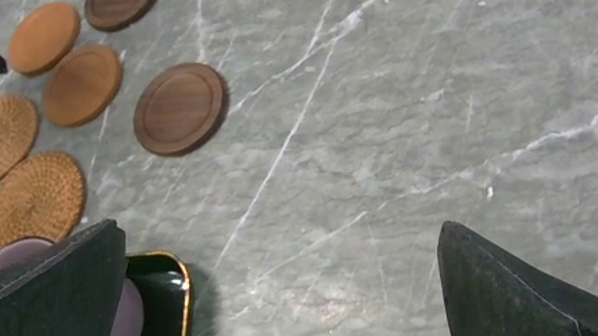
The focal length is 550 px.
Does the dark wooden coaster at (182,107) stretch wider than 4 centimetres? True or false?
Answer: True.
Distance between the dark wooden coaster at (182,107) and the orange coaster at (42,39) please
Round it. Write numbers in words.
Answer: Twenty-two centimetres.
